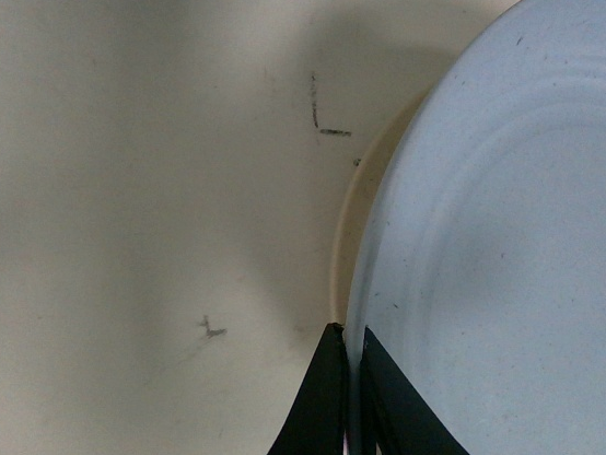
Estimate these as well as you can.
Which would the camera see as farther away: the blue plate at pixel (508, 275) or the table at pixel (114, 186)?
the table
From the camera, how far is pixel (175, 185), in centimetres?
approximately 18.1 cm
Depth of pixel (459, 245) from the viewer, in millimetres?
approximately 128 mm
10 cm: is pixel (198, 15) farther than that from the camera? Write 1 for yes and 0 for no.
1
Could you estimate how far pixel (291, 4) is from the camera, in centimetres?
approximately 21.0 cm
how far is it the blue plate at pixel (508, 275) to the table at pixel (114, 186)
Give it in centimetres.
approximately 14.6 cm
